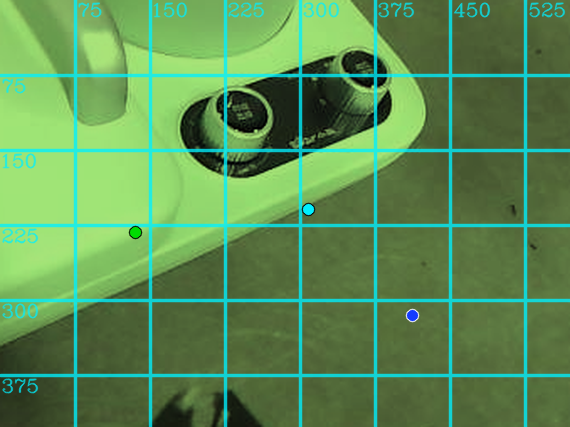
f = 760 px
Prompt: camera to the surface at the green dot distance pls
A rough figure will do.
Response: 306 millimetres

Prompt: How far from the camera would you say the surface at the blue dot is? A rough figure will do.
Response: 437 millimetres

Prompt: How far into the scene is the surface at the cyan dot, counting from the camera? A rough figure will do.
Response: 450 millimetres

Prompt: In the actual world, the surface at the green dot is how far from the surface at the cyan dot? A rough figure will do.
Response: 162 millimetres

